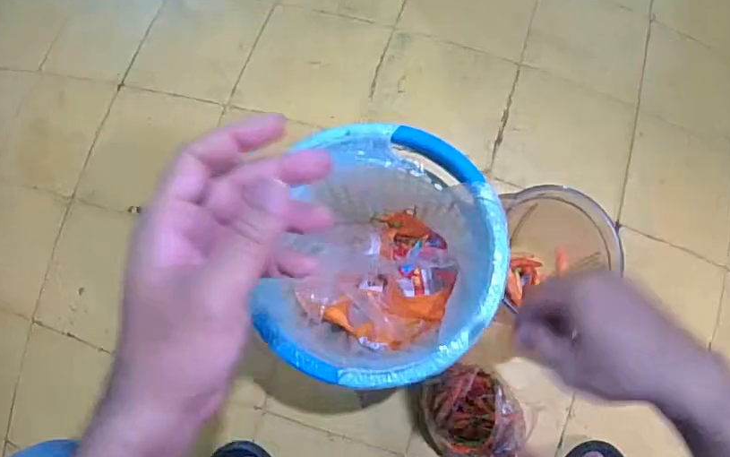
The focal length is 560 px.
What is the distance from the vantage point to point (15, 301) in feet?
2.428

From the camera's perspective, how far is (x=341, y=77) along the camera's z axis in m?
0.800

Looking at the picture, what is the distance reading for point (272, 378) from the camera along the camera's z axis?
0.695 meters

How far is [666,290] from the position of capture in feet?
2.278

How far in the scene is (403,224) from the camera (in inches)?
26.28

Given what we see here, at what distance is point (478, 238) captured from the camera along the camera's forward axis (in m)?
0.502

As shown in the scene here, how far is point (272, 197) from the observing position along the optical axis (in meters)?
0.224

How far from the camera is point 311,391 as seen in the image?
696mm

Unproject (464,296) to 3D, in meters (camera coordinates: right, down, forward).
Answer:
(0.089, 0.060, 0.489)

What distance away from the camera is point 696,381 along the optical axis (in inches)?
10.44

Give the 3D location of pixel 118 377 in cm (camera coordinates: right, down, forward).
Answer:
(-11.3, 6.4, 22.7)
